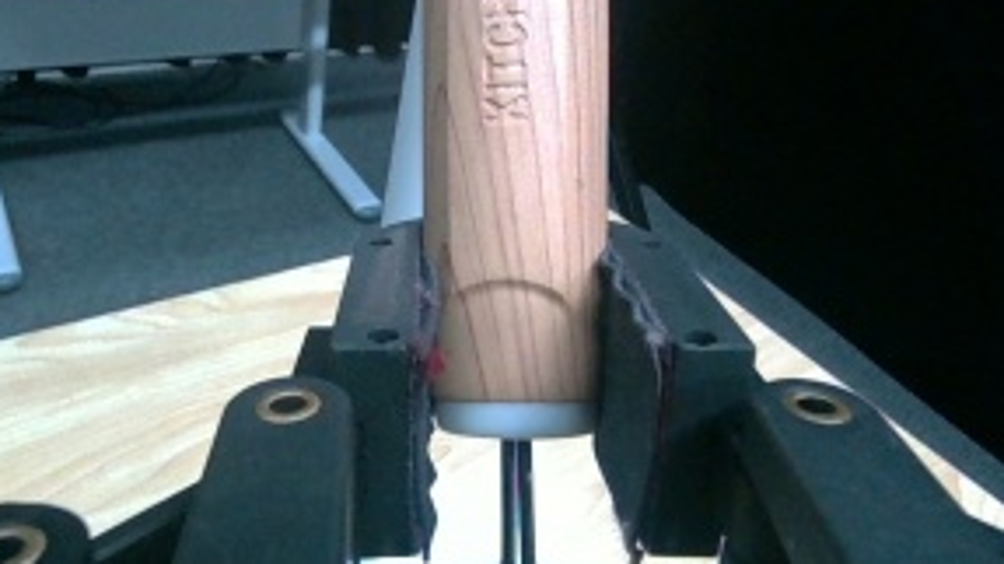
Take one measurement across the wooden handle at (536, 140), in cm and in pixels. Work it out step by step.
True size ≈ 2.3 cm
Endpoints: (428, 140), (603, 140)
Apparent size = 603 − 428 = 175 px
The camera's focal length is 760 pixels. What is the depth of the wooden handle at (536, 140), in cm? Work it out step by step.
Depth = focal length × true size ÷ apparent size = 760 × 2.3 ÷ 175 = 10.0 cm
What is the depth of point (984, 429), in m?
1.295
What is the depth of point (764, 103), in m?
1.535
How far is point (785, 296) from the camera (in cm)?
157.4
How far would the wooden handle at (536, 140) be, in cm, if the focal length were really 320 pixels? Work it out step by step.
Depth = focal length × true size ÷ apparent size = 320 × 2.3 ÷ 175 = 4.2 cm
